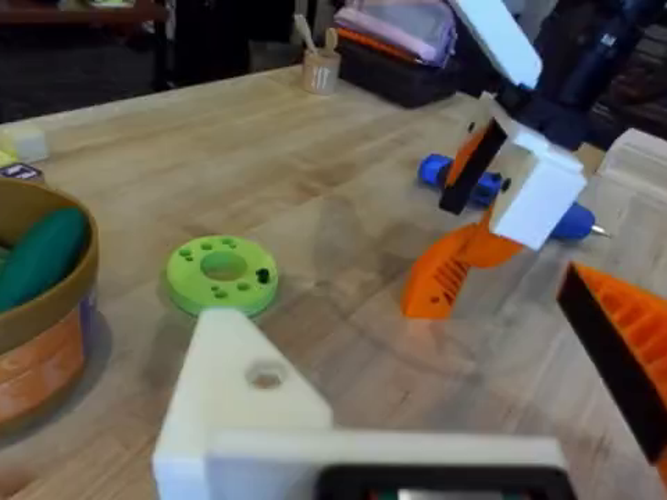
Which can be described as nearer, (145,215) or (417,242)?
(145,215)

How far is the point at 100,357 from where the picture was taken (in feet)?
1.148

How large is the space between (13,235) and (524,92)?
348 millimetres

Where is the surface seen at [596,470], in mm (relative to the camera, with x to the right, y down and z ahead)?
(182, 152, 349)

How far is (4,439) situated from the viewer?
0.291 m

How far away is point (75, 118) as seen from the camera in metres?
0.629

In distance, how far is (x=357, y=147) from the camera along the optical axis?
0.709 meters

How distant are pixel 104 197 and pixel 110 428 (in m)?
0.268

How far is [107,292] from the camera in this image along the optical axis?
40.0 cm

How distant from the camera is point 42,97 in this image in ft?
8.380

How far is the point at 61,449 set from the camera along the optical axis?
29.3 cm

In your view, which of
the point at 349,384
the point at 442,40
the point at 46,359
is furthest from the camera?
the point at 442,40

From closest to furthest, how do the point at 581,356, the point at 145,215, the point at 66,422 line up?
1. the point at 66,422
2. the point at 581,356
3. the point at 145,215

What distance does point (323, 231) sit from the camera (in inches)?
20.57

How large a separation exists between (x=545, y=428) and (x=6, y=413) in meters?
0.349

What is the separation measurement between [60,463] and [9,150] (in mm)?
360

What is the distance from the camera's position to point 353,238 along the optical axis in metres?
0.524

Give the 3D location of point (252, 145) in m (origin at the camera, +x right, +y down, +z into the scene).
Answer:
(-0.105, -0.135, 0.654)

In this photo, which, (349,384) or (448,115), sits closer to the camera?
(349,384)

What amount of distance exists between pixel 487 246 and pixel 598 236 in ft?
1.050

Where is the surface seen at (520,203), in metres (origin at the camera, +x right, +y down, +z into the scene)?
(0.124, -0.031, 0.337)

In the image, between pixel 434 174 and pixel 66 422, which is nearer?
pixel 66 422

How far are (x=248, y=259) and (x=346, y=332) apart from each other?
0.104m
